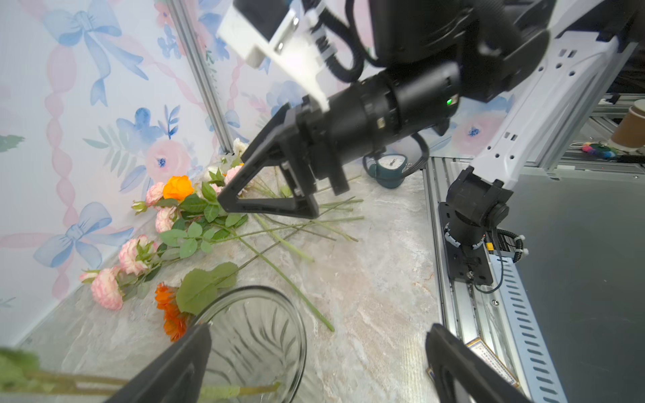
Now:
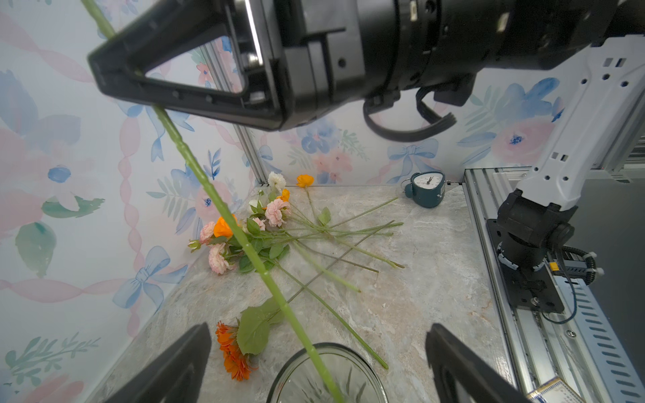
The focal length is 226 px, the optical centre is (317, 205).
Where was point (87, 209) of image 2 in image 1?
[2, 146]
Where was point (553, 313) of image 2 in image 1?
[483, 285]
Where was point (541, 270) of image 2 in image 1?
[478, 248]
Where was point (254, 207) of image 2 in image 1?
[213, 173]
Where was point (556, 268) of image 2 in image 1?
[492, 248]
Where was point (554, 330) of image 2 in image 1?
[482, 300]
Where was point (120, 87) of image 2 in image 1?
moved
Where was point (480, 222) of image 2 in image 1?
[433, 204]
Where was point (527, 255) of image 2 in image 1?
[469, 234]
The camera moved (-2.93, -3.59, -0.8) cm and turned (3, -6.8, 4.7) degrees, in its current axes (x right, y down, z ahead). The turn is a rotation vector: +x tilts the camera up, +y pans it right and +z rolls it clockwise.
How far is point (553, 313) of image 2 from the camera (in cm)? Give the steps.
Match in image 1: (483, 285)
Lens distortion: small, but non-square pixels can throw off triangulation
Depth ~ 36.3 cm
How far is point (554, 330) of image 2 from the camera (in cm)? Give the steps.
Match in image 1: (482, 300)
Lens distortion: small, but non-square pixels can throw off triangulation
Depth ~ 34.8 cm
